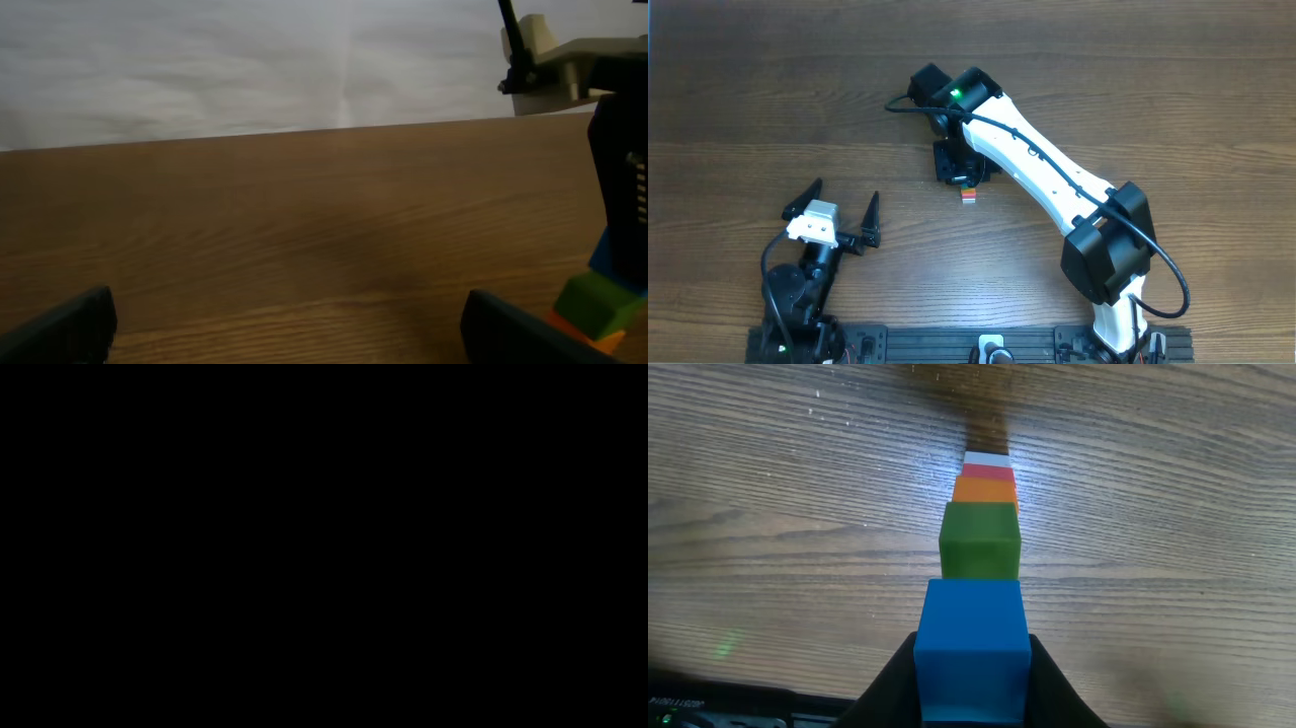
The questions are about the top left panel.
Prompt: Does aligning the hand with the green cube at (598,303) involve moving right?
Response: yes

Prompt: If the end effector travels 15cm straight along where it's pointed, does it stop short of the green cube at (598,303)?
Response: no

